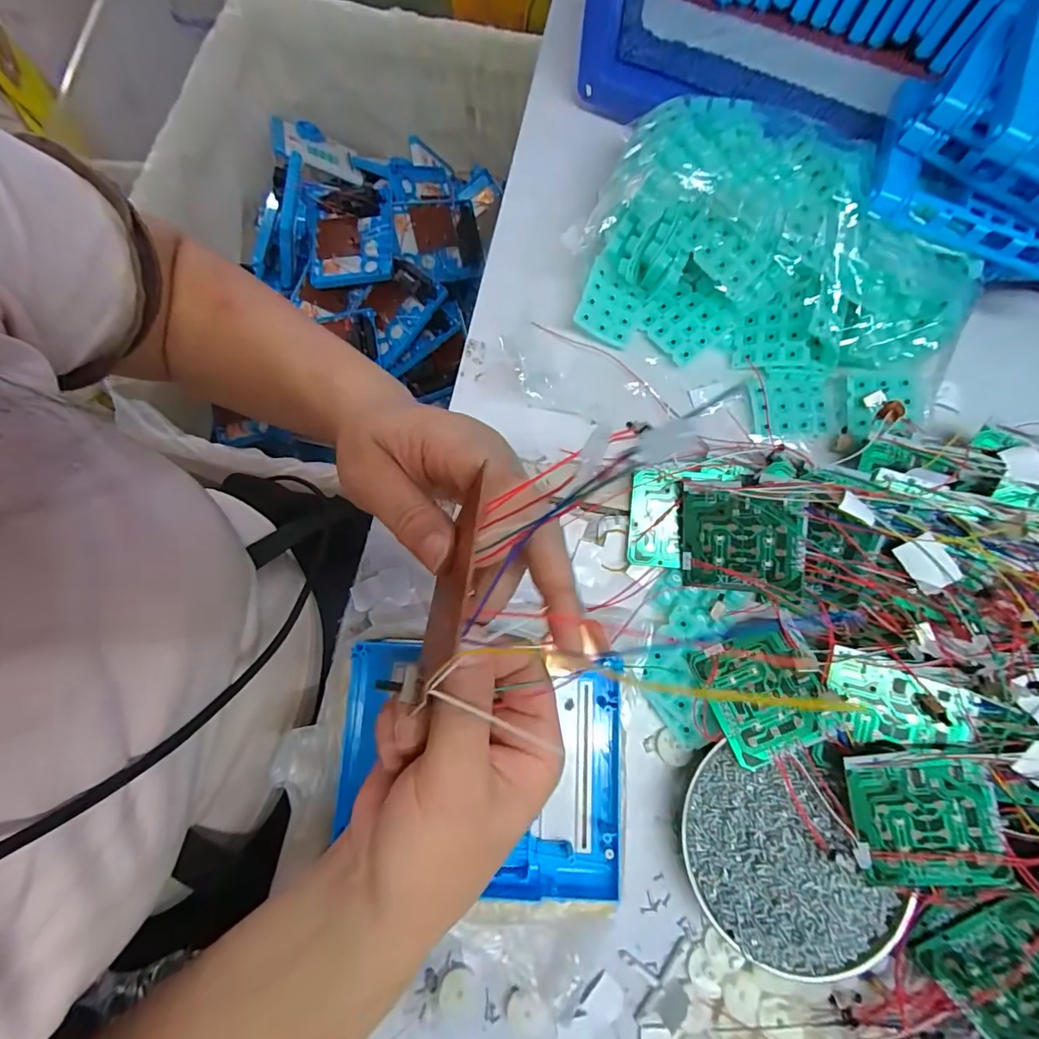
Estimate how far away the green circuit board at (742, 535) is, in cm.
31.4
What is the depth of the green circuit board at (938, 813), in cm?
26.8
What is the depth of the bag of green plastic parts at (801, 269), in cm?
34.5
